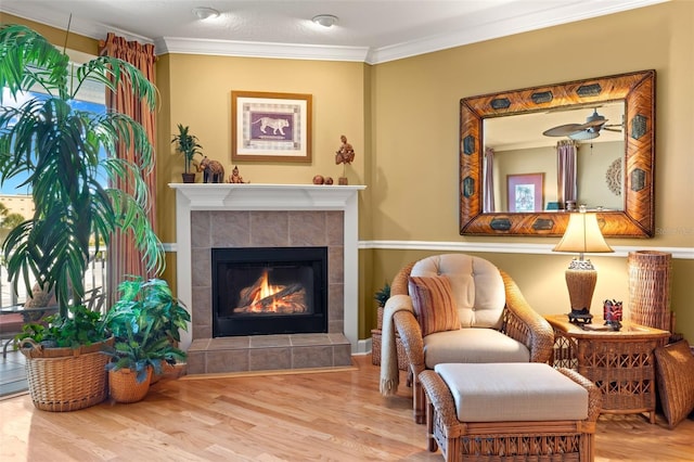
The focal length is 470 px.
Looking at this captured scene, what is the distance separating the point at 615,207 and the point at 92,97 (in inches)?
160

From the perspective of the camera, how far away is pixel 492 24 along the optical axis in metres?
3.56

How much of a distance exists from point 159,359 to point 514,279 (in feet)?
8.54

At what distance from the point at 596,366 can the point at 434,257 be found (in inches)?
47.9

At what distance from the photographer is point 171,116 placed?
12.4 ft

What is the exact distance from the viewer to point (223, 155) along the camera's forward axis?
3879 millimetres

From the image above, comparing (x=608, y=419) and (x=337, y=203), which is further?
(x=337, y=203)

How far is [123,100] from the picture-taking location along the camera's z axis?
356cm

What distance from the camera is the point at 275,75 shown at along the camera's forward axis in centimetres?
394

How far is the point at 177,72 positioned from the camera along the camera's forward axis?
12.5 ft

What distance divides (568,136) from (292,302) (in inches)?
99.7

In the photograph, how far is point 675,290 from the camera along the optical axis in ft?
9.82

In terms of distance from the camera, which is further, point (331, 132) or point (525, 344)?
point (331, 132)

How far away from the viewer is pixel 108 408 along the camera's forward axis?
9.57 feet

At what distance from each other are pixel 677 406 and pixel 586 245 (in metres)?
1.02

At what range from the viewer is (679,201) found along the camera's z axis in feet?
9.78

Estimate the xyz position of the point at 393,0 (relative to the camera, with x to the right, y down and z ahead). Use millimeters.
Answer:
(318, -1589, 3217)

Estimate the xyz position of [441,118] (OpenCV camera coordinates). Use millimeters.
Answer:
(785, -929, 3859)

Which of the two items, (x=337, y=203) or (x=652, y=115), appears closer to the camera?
(x=652, y=115)

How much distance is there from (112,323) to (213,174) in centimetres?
133

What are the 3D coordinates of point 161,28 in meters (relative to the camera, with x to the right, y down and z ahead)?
(-1.43, -1.55, 3.58)
